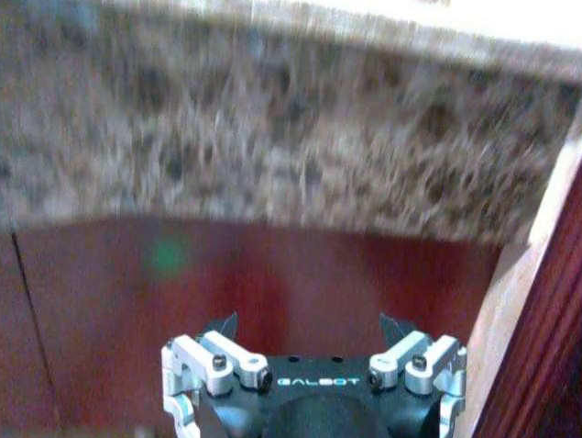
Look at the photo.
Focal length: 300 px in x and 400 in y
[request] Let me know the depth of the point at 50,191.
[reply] about 34.9 centimeters
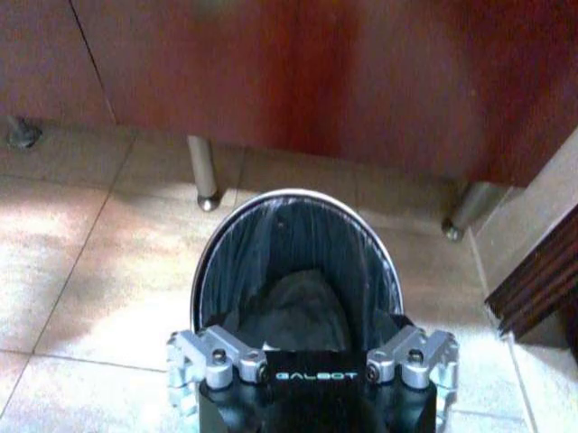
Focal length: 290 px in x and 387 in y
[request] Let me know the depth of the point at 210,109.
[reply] about 47.4 centimeters
